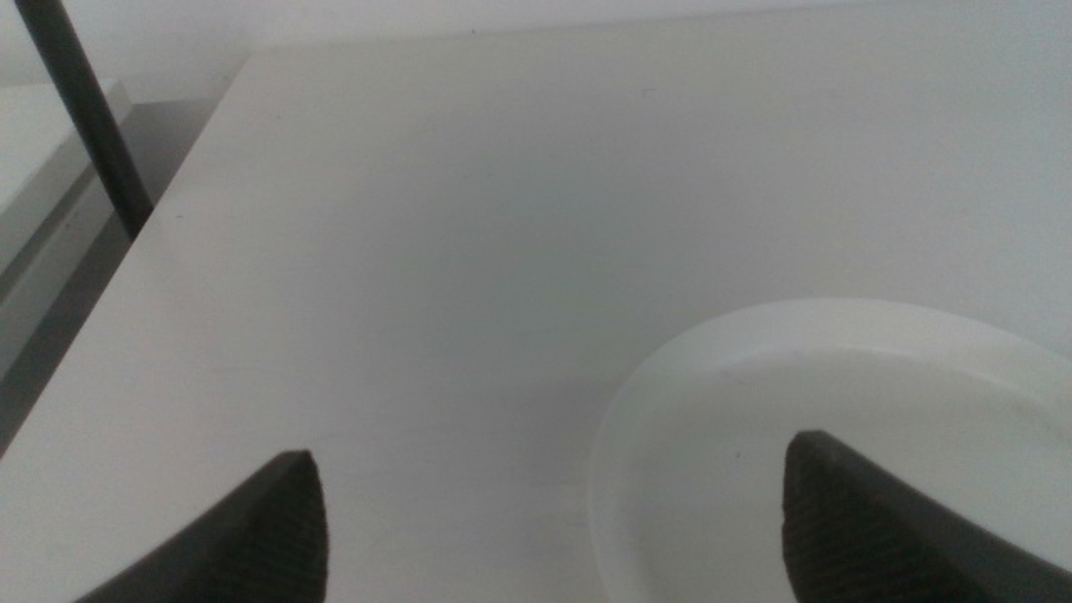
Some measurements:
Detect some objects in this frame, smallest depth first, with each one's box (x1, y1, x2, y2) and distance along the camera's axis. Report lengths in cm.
1. white plate: [590, 300, 1072, 603]; 26.8 cm
2. black metal pole: [15, 0, 152, 238]; 40.4 cm

